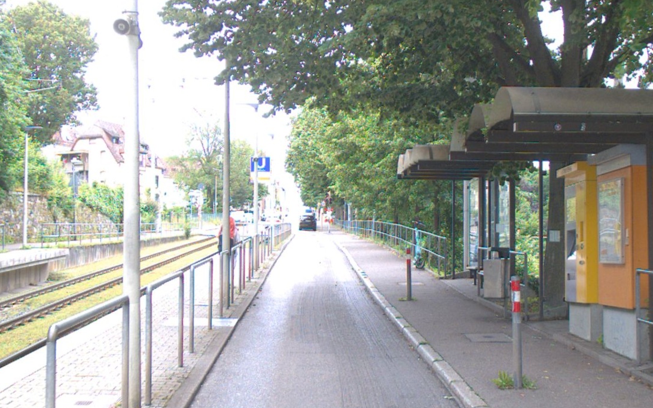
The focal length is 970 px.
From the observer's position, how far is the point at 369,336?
12860mm

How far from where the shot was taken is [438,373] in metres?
9.86

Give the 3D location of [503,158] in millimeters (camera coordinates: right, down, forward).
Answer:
(2549, -630, 13873)

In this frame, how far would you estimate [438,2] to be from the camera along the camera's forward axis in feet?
45.9

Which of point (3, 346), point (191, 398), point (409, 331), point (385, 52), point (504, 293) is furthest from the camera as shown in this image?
point (385, 52)

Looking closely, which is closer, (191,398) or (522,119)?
(191,398)

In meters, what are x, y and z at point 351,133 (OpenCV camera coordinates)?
(1.01, -2.70, 38.90)

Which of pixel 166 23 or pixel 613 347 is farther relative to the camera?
pixel 166 23

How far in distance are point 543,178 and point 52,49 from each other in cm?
5219

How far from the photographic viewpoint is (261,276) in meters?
22.9

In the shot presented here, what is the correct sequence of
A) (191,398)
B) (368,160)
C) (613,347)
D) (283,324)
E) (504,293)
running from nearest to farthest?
(191,398) → (613,347) → (283,324) → (504,293) → (368,160)

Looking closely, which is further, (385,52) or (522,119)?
(385,52)

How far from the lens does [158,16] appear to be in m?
14.3

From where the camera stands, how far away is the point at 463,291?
1906cm

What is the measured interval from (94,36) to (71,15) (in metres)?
3.24

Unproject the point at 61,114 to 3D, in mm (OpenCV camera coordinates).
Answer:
(-17120, -5465, 62558)

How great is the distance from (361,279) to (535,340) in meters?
12.1

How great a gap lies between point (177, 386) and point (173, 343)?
109 inches

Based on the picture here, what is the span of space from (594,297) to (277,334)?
4.11 metres

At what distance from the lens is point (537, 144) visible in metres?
12.4

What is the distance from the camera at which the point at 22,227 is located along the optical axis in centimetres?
4248

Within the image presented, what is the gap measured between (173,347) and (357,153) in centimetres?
2727

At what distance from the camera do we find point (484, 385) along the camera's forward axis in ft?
28.3
